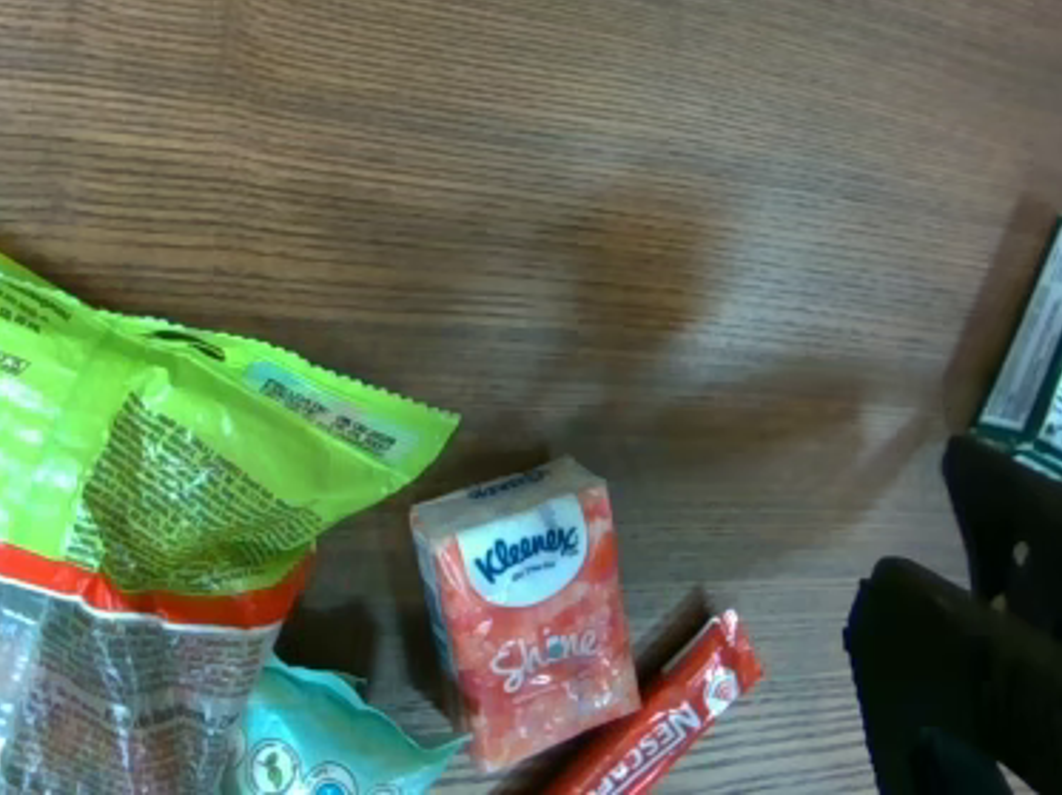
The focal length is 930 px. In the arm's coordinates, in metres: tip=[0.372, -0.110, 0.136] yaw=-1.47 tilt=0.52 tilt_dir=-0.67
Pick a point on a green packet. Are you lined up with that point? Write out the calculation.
Green packet: pixel (58, 443)
Where the gripper would land: (203, 397)
Gap right in the picture ≈ -0.029 m
Gap up in the picture ≈ -0.006 m
Picture right, in the arm's axes = (cos(yaw), sin(yaw)) = (cos(-1.47), sin(-1.47)) = (0.101, -0.995)
Picture up, in the arm's axes = (-sin(yaw), cos(yaw)) = (0.995, 0.101)
Move = gap right × picture right + gap up × picture up = -0.029 × (0.101, -0.995) + (-0.006) × (0.995, 0.101) = (-0.009, 0.028) m
Target = tip + move = (0.372, -0.110) + (-0.009, 0.028) = (0.363, -0.082) m
Distance to move = √((-0.009)² + 0.028²) = 0.029 m
Lined up (within 0.02 m)? 0.029 ≥ 0.02, so no
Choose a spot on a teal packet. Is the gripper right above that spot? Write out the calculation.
Teal packet: pixel (323, 747)
Where the gripper would land: (203, 397)
Gap right in the picture ≈ 0.032 m
Gap up in the picture ≈ -0.095 m
Picture right, in the arm's axes = (cos(yaw), sin(yaw)) = (cos(-1.47), sin(-1.47)) = (0.101, -0.995)
Picture up, in the arm's axes = (-sin(yaw), cos(yaw)) = (0.995, 0.101)
Move = gap right × picture right + gap up × picture up = 0.032 × (0.101, -0.995) + (-0.095) × (0.995, 0.101) = (-0.091, -0.041) m
Target = tip + move = (0.372, -0.110) + (-0.091, -0.041) = (0.281, -0.151) m
Distance to move = √((-0.091)² + (-0.041)²) = 0.100 m
Lined up (within 0.02 m)? 0.100 ≥ 0.02, so no
